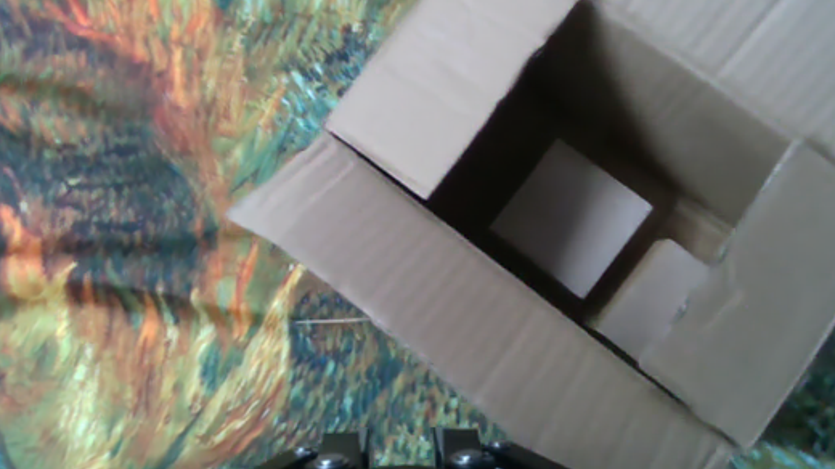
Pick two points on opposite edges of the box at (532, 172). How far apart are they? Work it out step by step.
Actual size: about 20.3 cm
Edge pixels: (373, 59), (804, 367)
Size in pixels = sqrt((804 - 373)^2 + (367 - 59)^2) = 530 px
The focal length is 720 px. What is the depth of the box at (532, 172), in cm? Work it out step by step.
Depth = focal length * actual size / size in pixels = 720 * 20.3 / 530 = 27.6 cm
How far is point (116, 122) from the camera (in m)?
0.451
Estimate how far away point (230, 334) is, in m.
0.432
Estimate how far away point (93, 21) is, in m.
0.464
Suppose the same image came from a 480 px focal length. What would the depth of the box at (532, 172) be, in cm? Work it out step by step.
Depth = focal length * actual size / size in pixels = 480 * 20.3 / 530 = 18.4 cm
